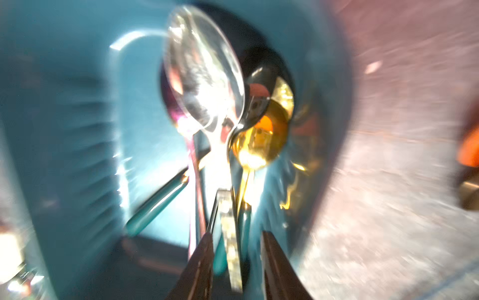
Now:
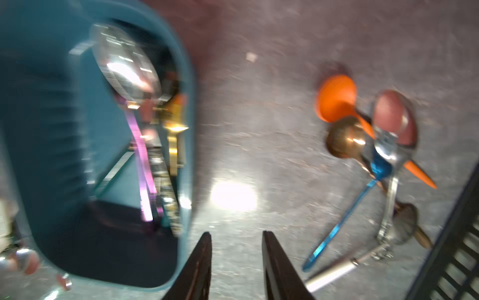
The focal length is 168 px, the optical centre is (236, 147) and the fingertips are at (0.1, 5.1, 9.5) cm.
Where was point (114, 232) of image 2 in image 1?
[155, 276]
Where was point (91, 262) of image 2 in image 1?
out of view
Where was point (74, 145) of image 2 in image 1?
[107, 171]
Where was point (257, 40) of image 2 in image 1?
[389, 45]
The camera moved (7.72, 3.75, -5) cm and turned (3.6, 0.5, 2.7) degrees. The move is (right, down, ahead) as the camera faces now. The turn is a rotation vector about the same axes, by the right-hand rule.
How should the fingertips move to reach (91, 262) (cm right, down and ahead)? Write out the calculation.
Match in image 1: out of view, so can't triangulate
Estimated depth ≈ 19.0 cm
Right of the camera ≈ -16.5 cm
Down from the camera ≈ 12.1 cm
From the fingertips = (right, down, depth) - fingertips = (-16.5, 12.1, 19.0) - (0.1, 5.1, 9.5) = (-16.6, 7.0, 9.5) cm
If I closed now, would that point be between the fingertips? no
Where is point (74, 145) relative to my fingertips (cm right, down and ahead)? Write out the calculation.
Match in image 1: (107, 171)
Lens distortion: small
Corrected for the turn = (107, 171) rotated by (-3.6, -0.5, -2.7) degrees = (105, 188)
Shift in y = 188 - 145 = 43 px
Pixels from centre = 188 - 147 = 41 px
Depth = (focal length × move down - pixels from centre × move ahead) / shift = (168 × 3.75 - 41 × (-5)) / 43 = (630 - (-205)) / 43 = 835 / 43 = 19.4 cm
Right of the camera = (x - centre x) × depth / focal length = (74 - 236) × 19.4 / 168 = -18.7 cm
Down from the camera = (y - centre y) × depth / focal length = (145 - 147) × 19.4 / 168 = -0.2 cm
From the fingertips = (right, down, depth) - fingertips = (-18.7, -0.2, 19.4) - (0.1, 5.1, 9.5) = (-18.8, -5.3, 9.9) cm
If I closed now, would that point be between the fingertips? no
